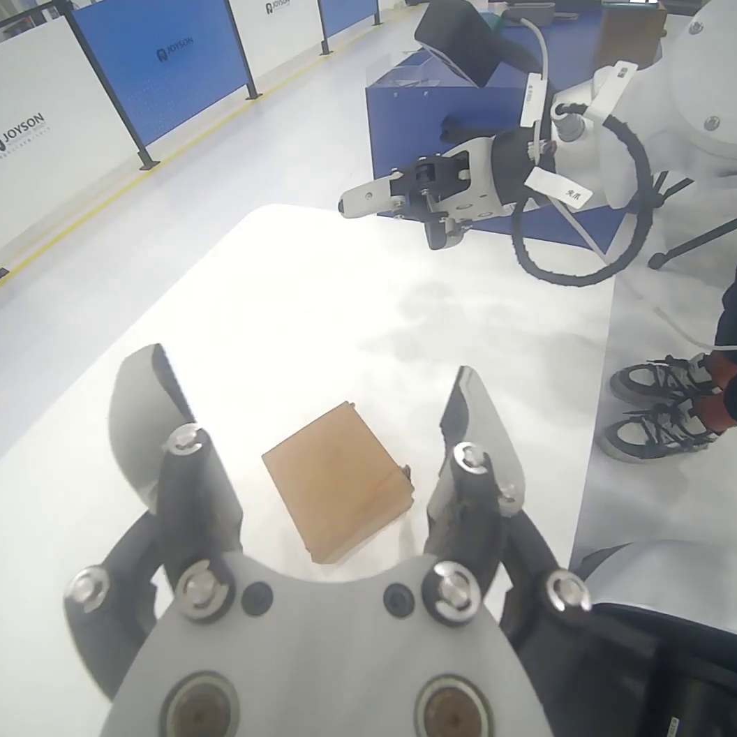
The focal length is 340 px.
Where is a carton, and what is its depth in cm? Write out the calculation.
Location: (337, 481)
Opposite edges: (290, 514), (386, 451)
Span in the image = √((386 - 290)² + (514 - 451)²) = 115 px
Physical span ≈ 7.7 cm
Depth = focal length · physical span / span in the image = 340 · 7.7 / 115 = 22.8 cm
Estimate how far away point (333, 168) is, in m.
2.125
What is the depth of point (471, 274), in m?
0.438
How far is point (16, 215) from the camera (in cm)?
216.5
